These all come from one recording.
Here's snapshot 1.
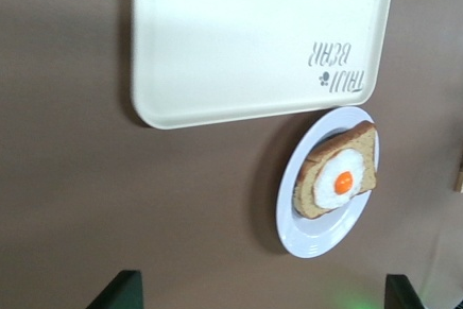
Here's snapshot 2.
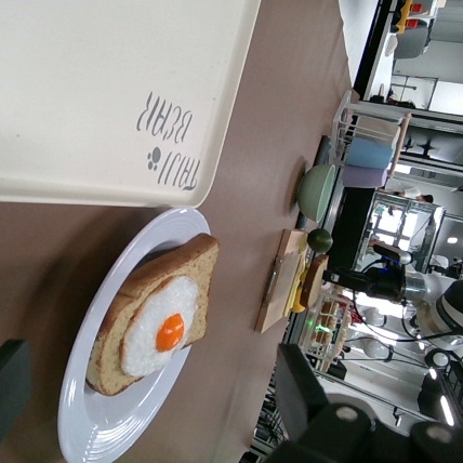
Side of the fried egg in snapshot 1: right.
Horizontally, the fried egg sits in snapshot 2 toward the left.
